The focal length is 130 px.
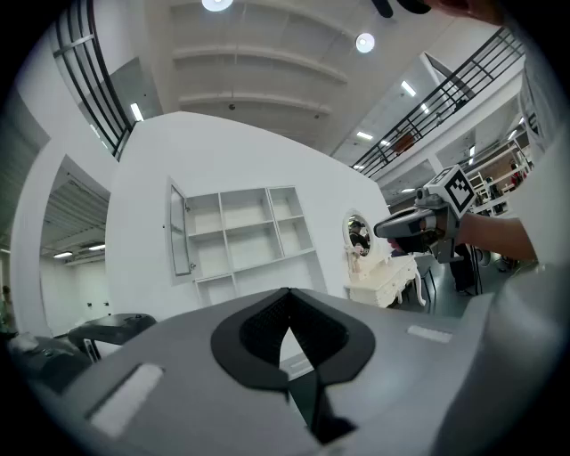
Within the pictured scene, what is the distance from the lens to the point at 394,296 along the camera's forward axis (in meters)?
1.056

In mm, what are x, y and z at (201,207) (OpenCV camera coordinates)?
(-781, -172, 1114)

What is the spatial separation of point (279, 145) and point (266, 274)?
159.5 centimetres

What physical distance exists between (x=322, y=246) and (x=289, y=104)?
411.8cm

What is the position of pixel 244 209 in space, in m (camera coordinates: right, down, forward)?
(-0.406, -0.163, 1.260)

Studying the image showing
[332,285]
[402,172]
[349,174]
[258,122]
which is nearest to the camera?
[332,285]

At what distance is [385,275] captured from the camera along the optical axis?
1.186m

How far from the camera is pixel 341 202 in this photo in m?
1.697

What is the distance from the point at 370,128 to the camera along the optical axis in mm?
3603

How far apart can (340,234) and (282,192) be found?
2.803ft

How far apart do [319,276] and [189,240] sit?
108.9cm

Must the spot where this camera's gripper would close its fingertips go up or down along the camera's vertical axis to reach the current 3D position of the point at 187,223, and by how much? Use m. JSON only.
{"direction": "up", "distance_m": 0.072}

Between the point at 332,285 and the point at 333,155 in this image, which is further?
the point at 333,155

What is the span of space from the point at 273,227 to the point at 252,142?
1209 mm

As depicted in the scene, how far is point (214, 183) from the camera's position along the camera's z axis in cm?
122.0

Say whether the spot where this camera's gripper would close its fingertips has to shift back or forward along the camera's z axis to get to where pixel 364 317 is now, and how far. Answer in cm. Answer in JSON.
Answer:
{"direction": "back", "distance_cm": 5.8}

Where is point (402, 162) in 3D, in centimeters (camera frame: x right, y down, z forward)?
(302.9, -168.2, 267.4)

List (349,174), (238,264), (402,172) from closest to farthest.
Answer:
(238,264) < (349,174) < (402,172)

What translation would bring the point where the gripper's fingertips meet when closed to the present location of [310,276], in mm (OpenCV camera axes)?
(232, 449, 1177)

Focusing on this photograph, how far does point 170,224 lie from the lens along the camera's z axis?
0.613 m

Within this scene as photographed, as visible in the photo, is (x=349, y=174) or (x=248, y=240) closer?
(x=248, y=240)

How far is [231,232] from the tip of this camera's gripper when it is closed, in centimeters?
104.7

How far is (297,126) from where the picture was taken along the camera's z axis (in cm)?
382.4

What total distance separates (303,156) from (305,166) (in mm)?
192

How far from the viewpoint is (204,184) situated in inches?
46.66

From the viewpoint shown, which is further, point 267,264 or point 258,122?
point 258,122

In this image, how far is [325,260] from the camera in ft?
4.562
